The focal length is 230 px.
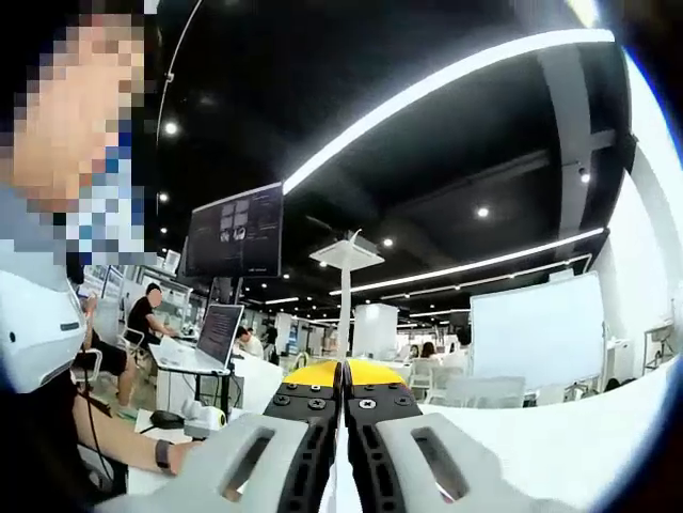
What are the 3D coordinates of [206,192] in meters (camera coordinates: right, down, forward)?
(-2.141, -1.056, 2.980)

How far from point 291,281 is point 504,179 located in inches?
176.36

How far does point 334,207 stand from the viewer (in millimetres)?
3204

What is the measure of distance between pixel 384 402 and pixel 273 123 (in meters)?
2.580

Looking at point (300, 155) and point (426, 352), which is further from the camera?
point (426, 352)

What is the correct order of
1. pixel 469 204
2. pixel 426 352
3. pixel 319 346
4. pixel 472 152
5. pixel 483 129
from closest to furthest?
pixel 483 129
pixel 472 152
pixel 469 204
pixel 426 352
pixel 319 346

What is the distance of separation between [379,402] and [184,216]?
182.43 inches

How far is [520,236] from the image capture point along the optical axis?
3.056m

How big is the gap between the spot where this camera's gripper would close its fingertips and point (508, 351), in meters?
1.268

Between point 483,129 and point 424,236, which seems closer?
point 483,129

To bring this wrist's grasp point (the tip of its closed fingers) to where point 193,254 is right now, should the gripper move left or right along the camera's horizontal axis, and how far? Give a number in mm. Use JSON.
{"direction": "left", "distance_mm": 725}

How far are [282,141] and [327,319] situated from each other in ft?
12.550

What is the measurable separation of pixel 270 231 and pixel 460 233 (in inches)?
134.42

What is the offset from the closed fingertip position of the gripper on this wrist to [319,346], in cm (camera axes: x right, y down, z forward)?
(-50.1, 185.1, 453.0)

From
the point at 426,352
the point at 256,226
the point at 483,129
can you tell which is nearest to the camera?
the point at 256,226

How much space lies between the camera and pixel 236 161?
2.484 m

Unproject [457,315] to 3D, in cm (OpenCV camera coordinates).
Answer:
(155.4, 75.5, 268.3)

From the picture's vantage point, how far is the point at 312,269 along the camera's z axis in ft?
16.154

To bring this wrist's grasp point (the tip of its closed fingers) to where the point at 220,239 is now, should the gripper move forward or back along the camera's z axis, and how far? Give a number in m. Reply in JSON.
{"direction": "forward", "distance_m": 0.720}

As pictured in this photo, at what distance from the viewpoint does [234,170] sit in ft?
8.547

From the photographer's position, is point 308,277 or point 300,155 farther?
point 308,277

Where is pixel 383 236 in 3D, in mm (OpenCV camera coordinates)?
(697, -385, 3710)

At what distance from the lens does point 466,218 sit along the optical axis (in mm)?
3007

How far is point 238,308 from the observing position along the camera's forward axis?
73.3 centimetres

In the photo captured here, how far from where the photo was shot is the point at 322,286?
16.296ft

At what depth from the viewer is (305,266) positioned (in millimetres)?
4856

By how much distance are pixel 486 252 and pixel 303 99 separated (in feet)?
12.957
